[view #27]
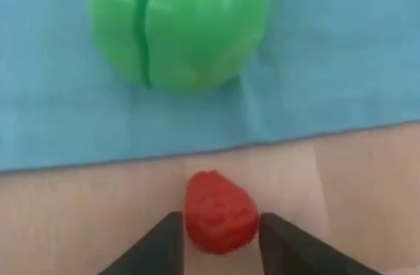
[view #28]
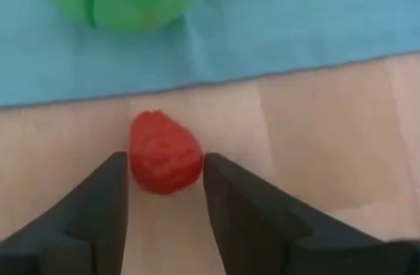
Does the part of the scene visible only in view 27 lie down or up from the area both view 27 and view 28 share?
up

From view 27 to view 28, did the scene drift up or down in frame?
up

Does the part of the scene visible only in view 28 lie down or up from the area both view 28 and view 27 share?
down

